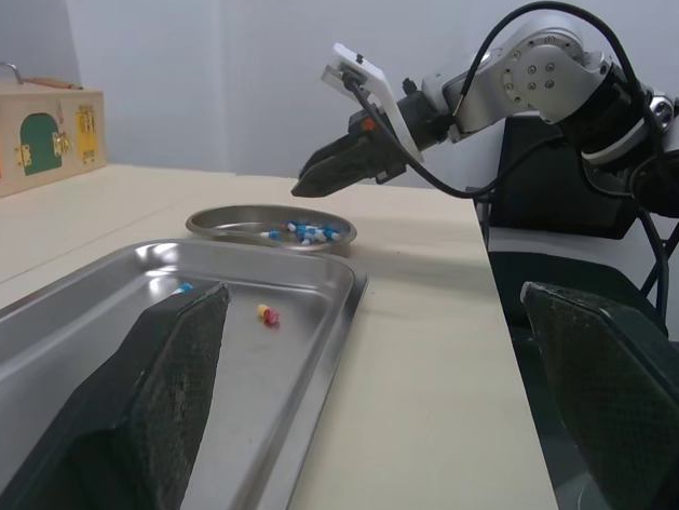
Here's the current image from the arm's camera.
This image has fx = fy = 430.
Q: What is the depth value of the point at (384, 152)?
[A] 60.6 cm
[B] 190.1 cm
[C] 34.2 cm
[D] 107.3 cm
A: C
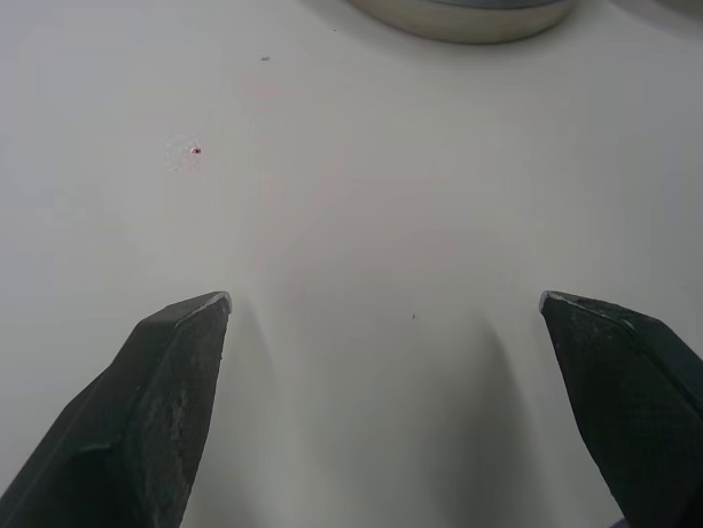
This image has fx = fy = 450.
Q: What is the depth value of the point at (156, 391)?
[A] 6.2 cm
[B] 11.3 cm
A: A
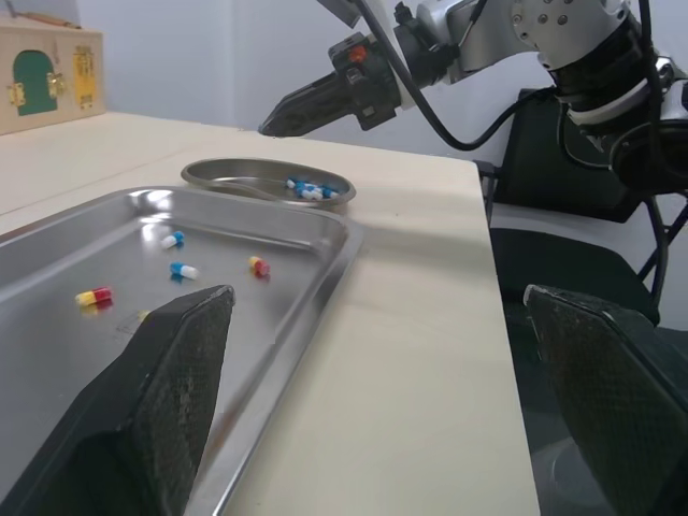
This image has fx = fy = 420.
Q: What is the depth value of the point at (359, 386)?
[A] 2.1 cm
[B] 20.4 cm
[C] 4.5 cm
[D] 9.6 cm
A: B
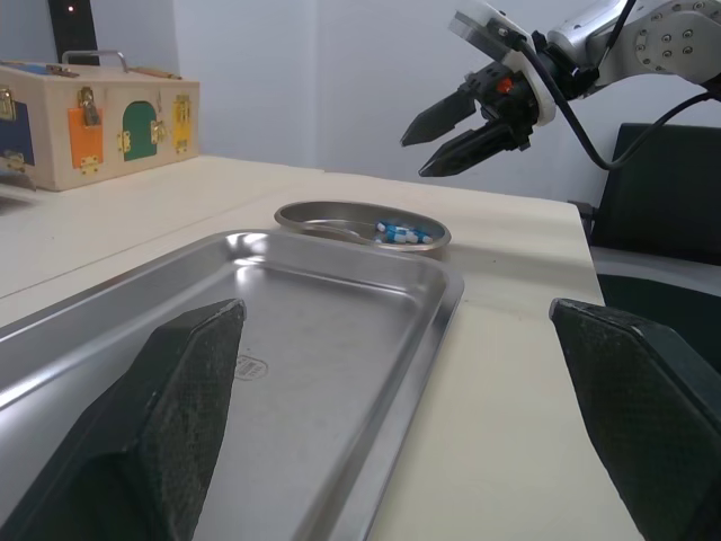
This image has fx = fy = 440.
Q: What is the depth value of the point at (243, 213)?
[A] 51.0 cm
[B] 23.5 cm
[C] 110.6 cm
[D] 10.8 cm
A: A
